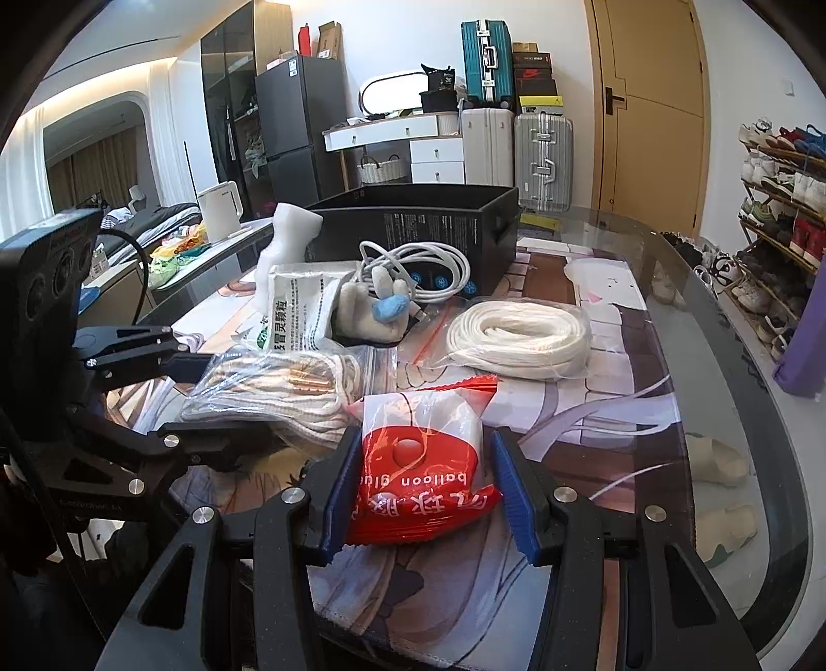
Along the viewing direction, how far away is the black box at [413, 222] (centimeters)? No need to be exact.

Maybe 21 cm.

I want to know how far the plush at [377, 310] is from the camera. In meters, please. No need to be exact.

Its depth is about 0.19 m.

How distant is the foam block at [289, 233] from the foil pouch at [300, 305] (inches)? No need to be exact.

Straight line: 3 in.

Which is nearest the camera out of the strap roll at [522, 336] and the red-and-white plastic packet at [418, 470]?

the red-and-white plastic packet

